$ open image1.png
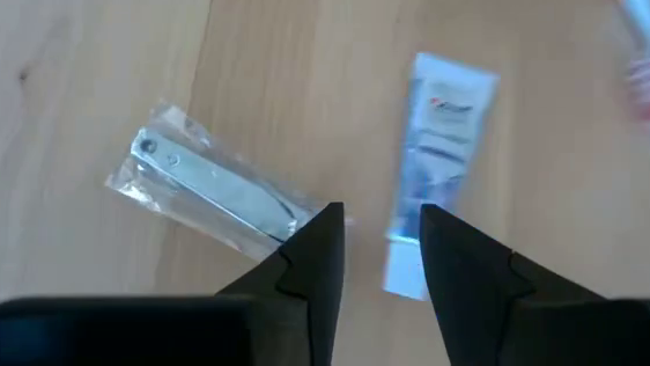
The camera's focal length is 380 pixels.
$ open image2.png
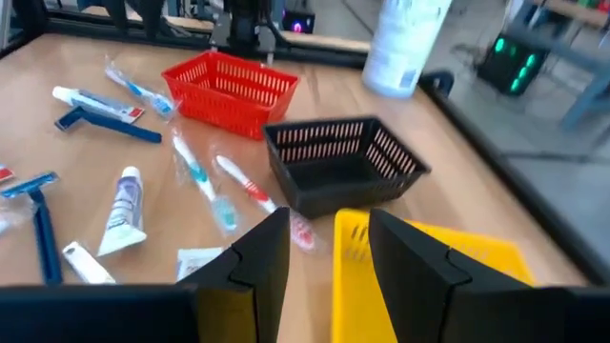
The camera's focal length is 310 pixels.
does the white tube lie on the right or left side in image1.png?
right
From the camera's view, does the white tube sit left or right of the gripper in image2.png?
left
